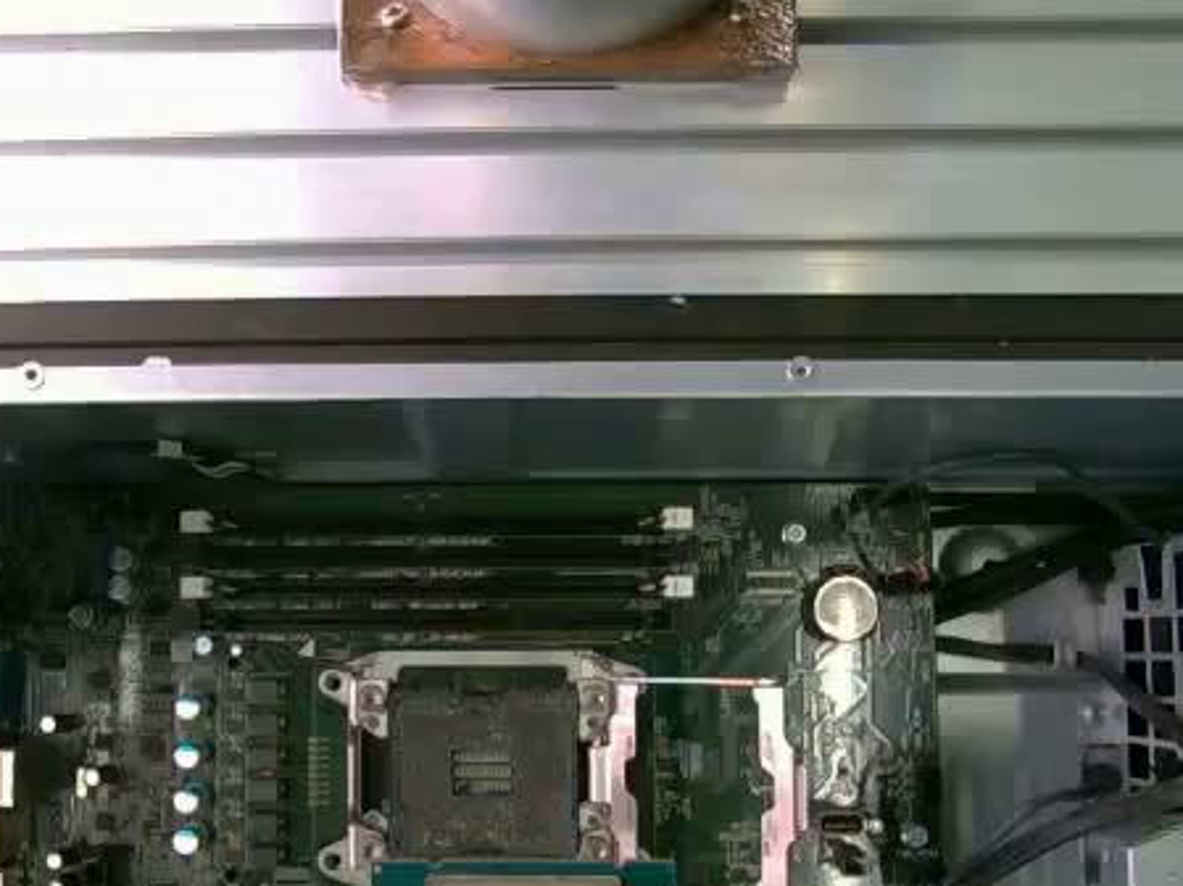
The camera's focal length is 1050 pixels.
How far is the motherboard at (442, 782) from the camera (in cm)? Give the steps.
True size ≈ 28.1 cm
Edges: (16, 776), (936, 789)
Size in pixels = √((936 − 16)² + (789 − 776)²) = 920 px
Distance = focal length × true size ÷ size in pixels = 1050 × 28.1 ÷ 920 = 32.1 cm
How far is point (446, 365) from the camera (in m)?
0.185
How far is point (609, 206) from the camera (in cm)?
36.4
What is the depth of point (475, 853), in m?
0.324
